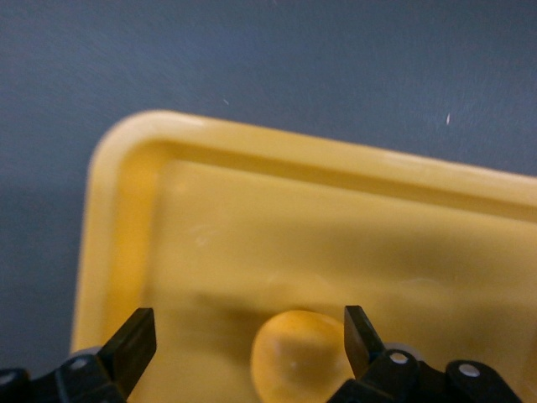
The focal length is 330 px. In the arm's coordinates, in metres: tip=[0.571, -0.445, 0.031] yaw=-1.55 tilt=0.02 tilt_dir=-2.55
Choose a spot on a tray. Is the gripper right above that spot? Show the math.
Tray: pixel (294, 227)
Going straight down, the gripper lands at: (253, 297)
Offset right in the image ≈ 0.026 m
Offset up in the image ≈ 0.044 m
Image right, in the arm's axes = (cos(yaw), sin(yaw)) = (cos(-1.55), sin(-1.55)) = (0.021, -1.000)
Image up, in the arm's axes = (-sin(yaw), cos(yaw)) = (1.000, 0.021)
Move = offset right · image right + offset up · image up = 0.026 · (0.021, -1.000) + 0.044 · (1.000, 0.021) = (0.045, -0.025) m
Target = tip + move = (0.571, -0.445) + (0.045, -0.025) = (0.616, -0.470) m
Distance to move = √(0.045² + (-0.025)²) = 0.051 m
Lined up (within 0.02 m)? 0.051 ≥ 0.02, so no
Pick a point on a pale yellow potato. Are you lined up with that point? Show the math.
Pale yellow potato: pixel (302, 357)
Going straight down, the gripper lands at: (253, 297)
Offset right in the image ≈ 0.028 m
Offset up in the image ≈ -0.033 m
Image right, in the arm's axes = (cos(yaw), sin(yaw)) = (cos(-1.55), sin(-1.55)) = (0.021, -1.000)
Image up, in the arm's axes = (-sin(yaw), cos(yaw)) = (1.000, 0.021)
Move = offset right · image right + offset up · image up = 0.028 · (0.021, -1.000) + (-0.033) · (1.000, 0.021) = (-0.032, -0.029) m
Target = tip + move = (0.571, -0.445) + (-0.032, -0.029) = (0.539, -0.474) m
Distance to move = √((-0.032)² + (-0.029)²) = 0.043 m
Lined up (within 0.02 m)? 0.043 ≥ 0.02, so no
